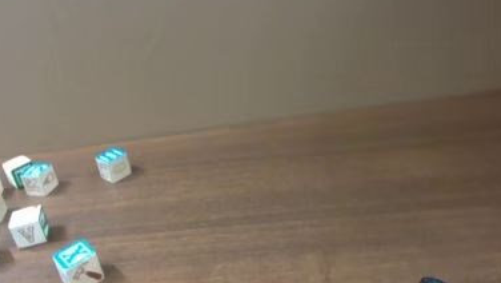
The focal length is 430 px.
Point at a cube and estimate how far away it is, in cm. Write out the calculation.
Location: (76, 259)
Opposite edges: (62, 277), (96, 257)
Apparent size = sqrt((96 - 62)^2 + (277 - 257)^2) = 39 px
Actual size: about 3.1 cm
Depth = focal length * actual size / apparent size = 430 * 3.1 / 39 = 34.2 cm
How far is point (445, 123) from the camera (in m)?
0.53
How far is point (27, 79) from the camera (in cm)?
61.8
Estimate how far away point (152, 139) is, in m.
0.63
